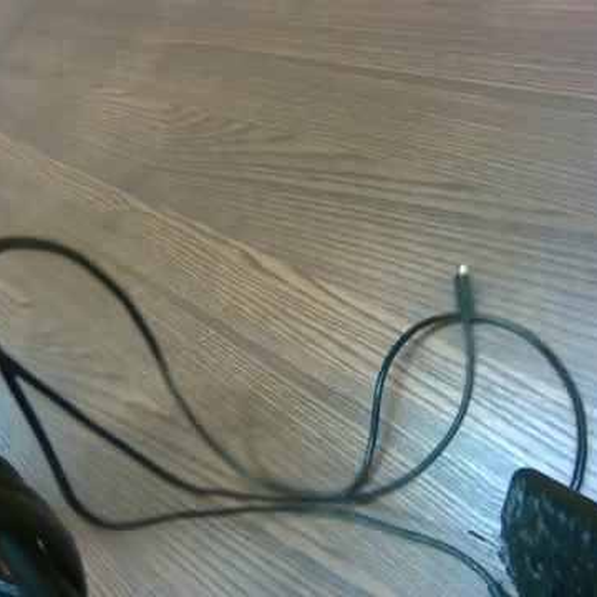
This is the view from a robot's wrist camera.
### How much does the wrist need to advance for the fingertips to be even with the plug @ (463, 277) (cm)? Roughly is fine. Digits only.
29

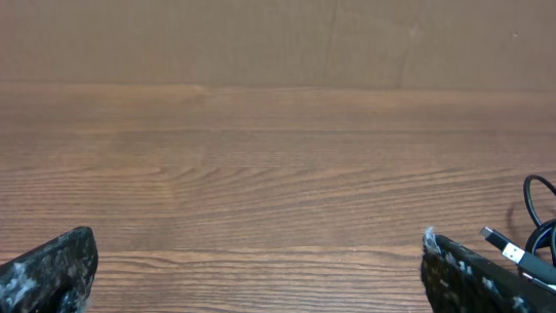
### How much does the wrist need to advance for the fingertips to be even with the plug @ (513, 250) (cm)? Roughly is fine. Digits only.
13

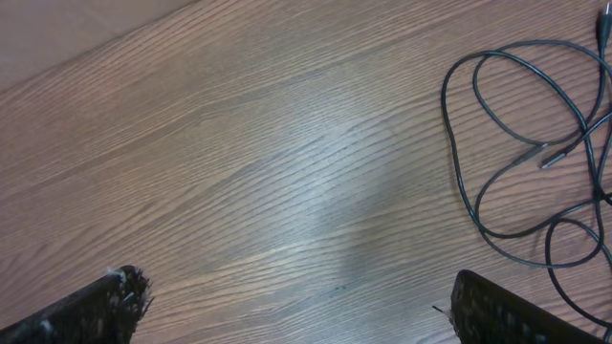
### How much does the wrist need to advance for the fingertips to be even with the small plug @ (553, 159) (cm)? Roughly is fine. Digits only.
28

